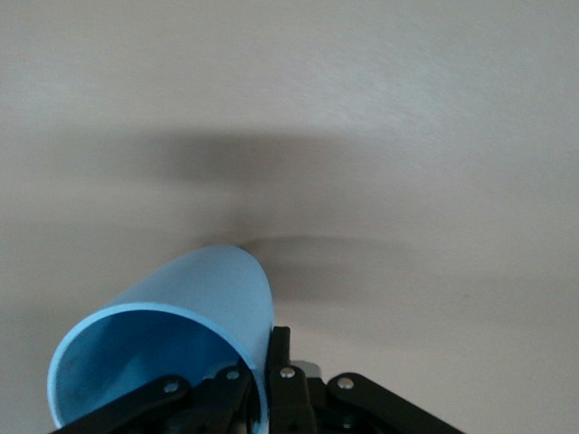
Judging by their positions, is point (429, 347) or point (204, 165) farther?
point (429, 347)

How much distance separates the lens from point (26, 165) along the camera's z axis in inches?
9.18

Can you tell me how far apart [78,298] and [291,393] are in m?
0.220

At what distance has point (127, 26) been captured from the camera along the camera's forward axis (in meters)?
0.207

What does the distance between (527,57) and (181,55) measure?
0.202 metres

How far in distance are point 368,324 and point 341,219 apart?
80 mm

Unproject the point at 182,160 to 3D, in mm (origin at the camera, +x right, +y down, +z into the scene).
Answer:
(-71, -38, 227)

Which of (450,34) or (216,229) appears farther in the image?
(216,229)

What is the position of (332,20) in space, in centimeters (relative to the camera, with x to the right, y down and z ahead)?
(2.3, -11.4, 20.0)

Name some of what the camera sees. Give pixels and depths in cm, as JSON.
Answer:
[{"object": "cup", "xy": [172, 338], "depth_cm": 18.2}]

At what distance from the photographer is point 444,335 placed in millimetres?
248

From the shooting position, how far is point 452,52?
20.0cm

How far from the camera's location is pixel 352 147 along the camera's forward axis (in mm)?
218

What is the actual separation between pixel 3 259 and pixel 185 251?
0.449 feet

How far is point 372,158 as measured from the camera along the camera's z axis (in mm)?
220

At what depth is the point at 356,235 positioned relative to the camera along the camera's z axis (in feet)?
0.765

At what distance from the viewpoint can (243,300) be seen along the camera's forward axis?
0.140 meters

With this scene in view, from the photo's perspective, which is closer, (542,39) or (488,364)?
(542,39)
